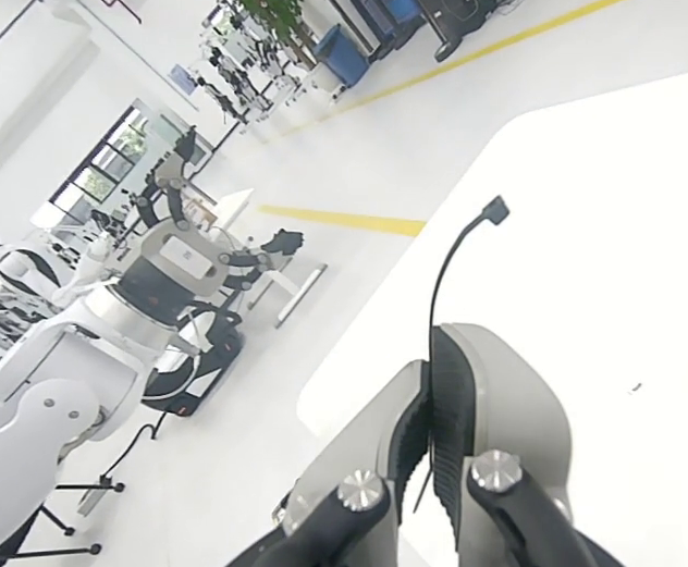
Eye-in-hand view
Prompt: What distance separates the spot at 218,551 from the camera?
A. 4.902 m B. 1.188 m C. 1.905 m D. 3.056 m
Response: C.

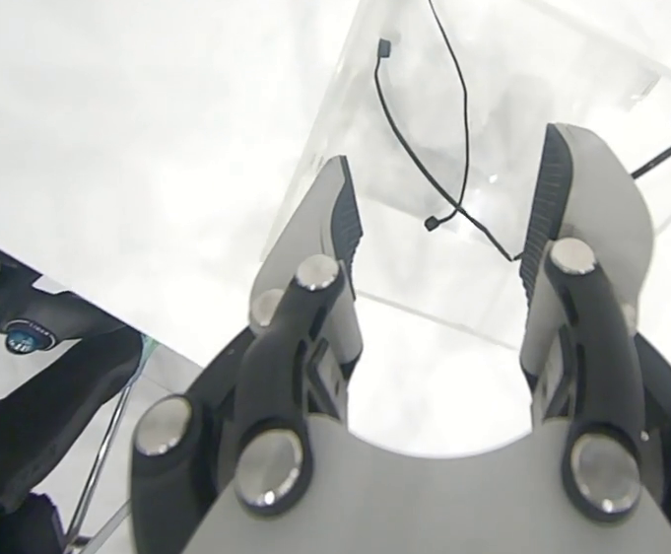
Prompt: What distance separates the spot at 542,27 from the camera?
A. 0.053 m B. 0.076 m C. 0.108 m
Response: C.

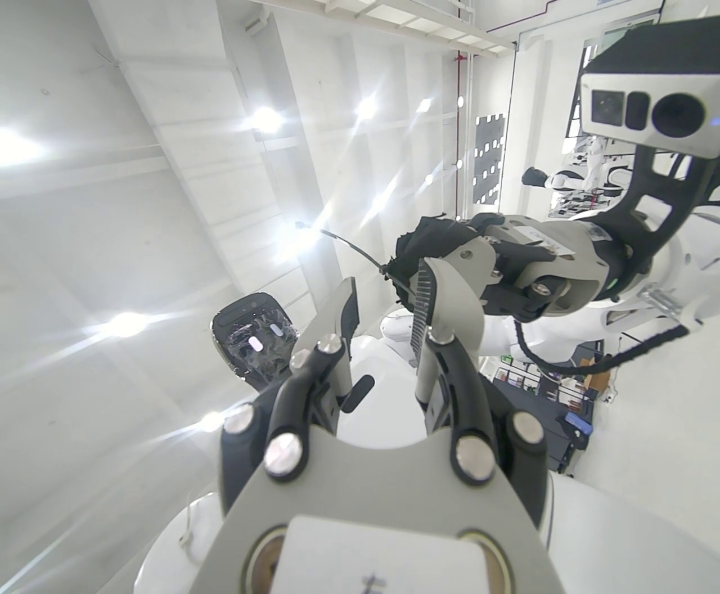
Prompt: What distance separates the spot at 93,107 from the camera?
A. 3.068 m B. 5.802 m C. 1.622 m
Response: A.

